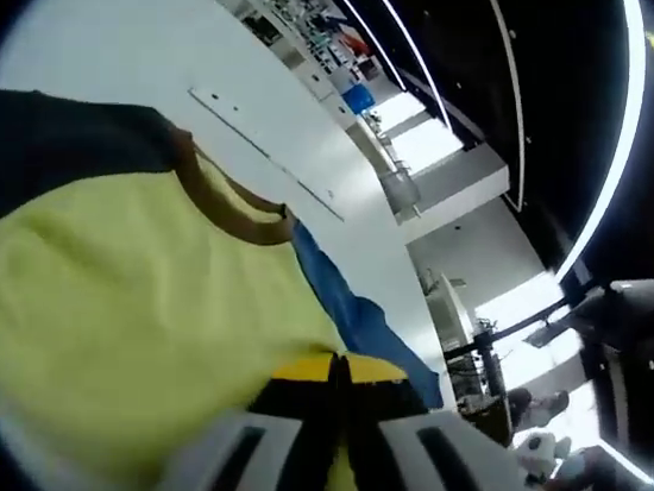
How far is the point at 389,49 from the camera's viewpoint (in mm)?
4938

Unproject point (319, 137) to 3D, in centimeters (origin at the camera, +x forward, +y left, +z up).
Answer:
(54.0, 1.9, 24.9)

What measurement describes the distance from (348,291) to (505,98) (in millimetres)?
3820

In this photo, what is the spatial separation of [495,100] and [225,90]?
407.2 centimetres

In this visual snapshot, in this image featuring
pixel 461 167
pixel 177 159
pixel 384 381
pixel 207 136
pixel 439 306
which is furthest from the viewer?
pixel 461 167

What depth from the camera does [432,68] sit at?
3.85 m

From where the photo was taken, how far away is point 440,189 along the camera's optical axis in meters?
3.91

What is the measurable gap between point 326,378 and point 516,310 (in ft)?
16.06

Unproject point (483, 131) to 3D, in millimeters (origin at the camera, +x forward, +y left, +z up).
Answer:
(3674, -2907, 2165)

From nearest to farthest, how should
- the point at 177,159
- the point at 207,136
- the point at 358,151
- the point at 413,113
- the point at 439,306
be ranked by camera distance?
the point at 177,159
the point at 207,136
the point at 358,151
the point at 439,306
the point at 413,113

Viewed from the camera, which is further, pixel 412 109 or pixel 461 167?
pixel 412 109

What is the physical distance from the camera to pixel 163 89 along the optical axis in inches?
6.79

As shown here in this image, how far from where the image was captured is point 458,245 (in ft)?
14.79

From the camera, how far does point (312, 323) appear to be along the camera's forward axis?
0.691ft

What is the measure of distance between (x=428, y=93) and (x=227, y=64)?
21.527ft

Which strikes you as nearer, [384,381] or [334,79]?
[384,381]

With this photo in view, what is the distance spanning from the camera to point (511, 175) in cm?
350.2

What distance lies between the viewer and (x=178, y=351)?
0.342 feet

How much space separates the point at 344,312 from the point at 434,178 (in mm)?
4418

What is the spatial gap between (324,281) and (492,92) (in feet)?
13.30

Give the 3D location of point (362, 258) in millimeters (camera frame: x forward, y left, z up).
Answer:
(403, -57, -21)

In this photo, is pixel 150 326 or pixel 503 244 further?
pixel 503 244

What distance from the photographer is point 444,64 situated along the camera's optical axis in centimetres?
333.6
